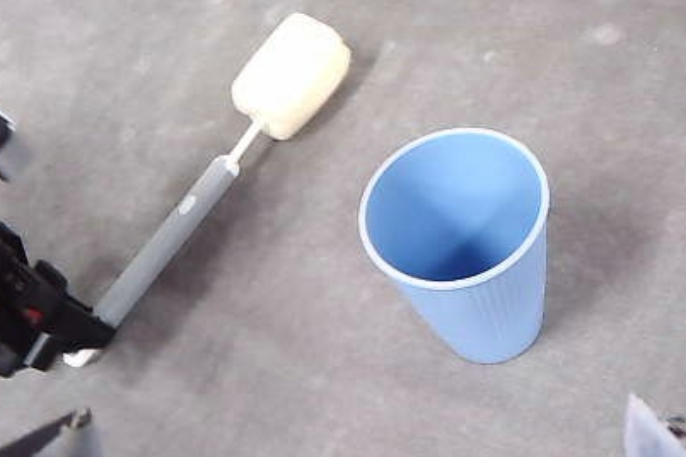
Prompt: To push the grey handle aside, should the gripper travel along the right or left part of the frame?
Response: left

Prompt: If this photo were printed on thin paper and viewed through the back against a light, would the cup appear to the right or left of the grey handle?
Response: left

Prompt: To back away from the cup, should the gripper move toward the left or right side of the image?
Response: left

